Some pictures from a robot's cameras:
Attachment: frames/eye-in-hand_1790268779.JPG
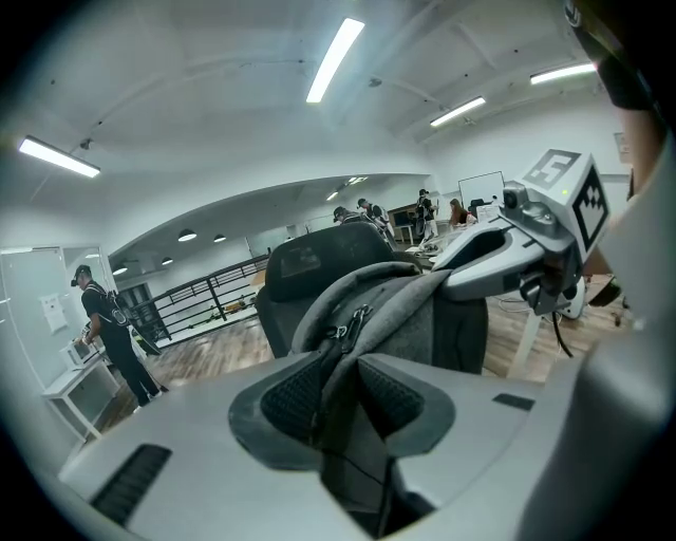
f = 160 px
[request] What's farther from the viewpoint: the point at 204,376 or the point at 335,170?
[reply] the point at 335,170
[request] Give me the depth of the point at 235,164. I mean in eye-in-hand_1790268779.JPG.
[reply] approximately 2.21 m
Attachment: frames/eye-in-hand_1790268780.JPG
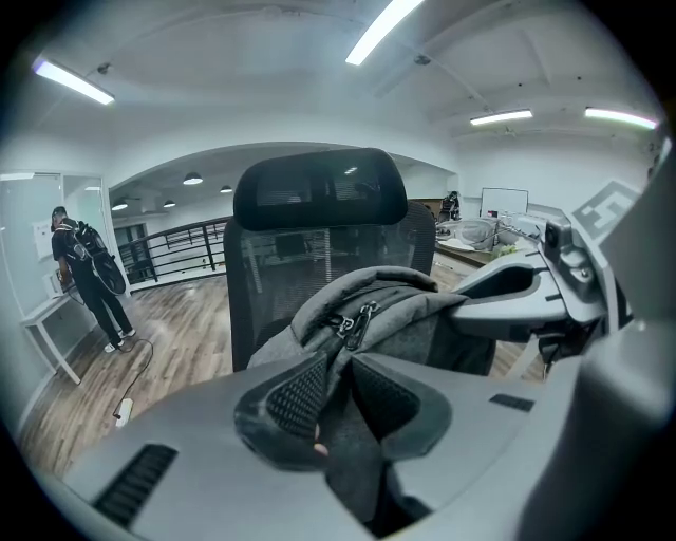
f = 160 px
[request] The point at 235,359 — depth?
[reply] approximately 0.35 m
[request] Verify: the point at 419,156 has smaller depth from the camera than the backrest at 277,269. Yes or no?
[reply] no
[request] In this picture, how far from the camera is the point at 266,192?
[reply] approximately 0.29 m
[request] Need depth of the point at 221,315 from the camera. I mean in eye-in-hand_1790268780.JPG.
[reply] approximately 1.49 m
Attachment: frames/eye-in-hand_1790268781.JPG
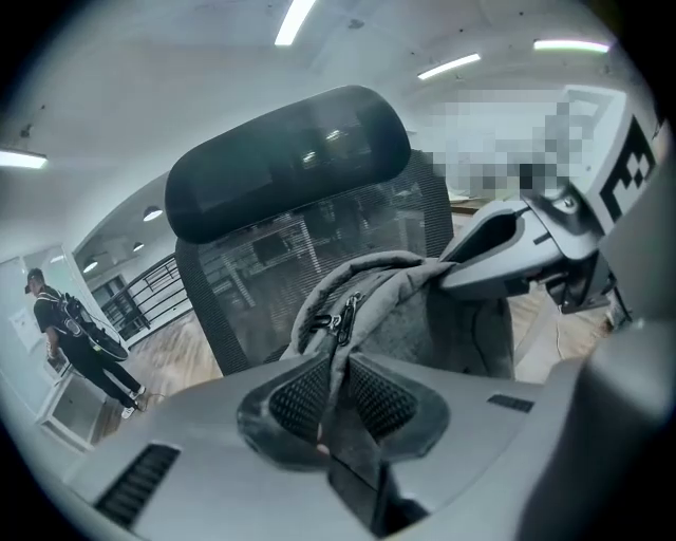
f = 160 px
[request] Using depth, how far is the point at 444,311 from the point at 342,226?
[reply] approximately 0.19 m
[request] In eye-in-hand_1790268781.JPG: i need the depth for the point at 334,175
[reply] approximately 0.21 m
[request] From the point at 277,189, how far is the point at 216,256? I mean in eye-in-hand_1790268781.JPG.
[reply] approximately 0.16 m
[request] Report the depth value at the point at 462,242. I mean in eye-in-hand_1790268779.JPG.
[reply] approximately 0.14 m
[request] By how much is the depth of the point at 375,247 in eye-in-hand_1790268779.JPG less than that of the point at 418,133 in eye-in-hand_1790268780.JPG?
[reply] 2.36 m
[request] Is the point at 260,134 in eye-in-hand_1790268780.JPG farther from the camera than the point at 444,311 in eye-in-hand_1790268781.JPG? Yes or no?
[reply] yes
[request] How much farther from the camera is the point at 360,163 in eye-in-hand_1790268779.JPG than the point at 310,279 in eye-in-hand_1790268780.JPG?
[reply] 2.73 m
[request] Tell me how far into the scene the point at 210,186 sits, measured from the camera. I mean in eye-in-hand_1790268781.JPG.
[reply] approximately 0.17 m
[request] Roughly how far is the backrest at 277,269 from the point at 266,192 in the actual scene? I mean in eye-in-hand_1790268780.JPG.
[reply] approximately 0.18 m
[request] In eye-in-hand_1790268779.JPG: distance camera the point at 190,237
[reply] approximately 3.39 m
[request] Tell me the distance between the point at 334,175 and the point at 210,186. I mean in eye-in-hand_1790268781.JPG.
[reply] approximately 0.18 m
